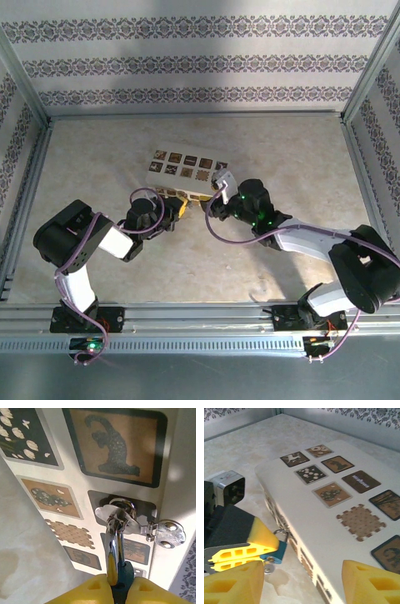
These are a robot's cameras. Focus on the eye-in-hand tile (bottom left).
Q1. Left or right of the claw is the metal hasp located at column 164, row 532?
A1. For the metal hasp located at column 164, row 532, it's right.

